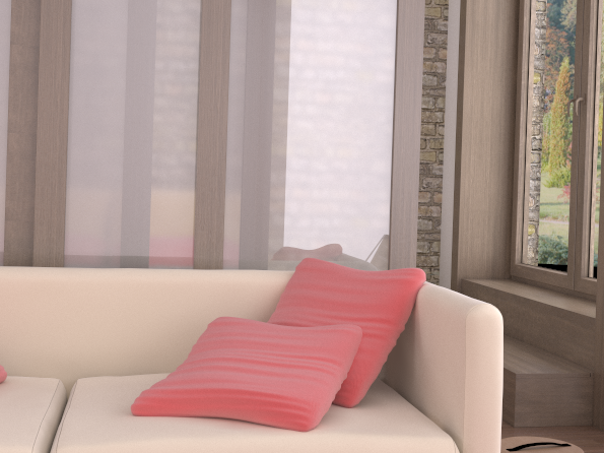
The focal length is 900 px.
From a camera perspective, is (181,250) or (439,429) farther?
(181,250)

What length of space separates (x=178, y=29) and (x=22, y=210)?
82 cm

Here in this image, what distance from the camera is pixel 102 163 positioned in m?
3.11

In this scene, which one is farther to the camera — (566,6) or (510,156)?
(510,156)

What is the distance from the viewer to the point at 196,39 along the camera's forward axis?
10.3 ft

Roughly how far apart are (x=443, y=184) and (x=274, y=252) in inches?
128

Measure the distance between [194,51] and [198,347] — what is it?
1122 millimetres

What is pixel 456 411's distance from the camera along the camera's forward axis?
2.30 metres

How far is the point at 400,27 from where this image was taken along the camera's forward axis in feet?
10.5

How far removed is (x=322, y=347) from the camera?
2459 millimetres

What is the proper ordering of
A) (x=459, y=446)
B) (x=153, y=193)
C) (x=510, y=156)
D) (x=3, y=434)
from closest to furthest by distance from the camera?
1. (x=3, y=434)
2. (x=459, y=446)
3. (x=153, y=193)
4. (x=510, y=156)

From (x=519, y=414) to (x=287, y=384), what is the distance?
205 cm

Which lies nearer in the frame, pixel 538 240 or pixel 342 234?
pixel 342 234

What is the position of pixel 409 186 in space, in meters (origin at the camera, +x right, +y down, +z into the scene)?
(0.39, -0.15, 3.24)

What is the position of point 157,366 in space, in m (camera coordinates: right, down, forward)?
(-0.45, 0.44, 2.87)

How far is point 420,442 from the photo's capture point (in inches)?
86.9

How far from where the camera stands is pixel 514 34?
229 inches

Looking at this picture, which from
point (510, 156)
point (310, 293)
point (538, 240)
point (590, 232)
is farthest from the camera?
point (510, 156)

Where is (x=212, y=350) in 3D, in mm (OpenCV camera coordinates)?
(-246, 343, 2512)

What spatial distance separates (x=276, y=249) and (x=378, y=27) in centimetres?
87

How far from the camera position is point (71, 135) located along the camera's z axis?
309 cm

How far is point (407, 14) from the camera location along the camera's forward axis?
321 centimetres

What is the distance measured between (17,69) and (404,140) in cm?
137
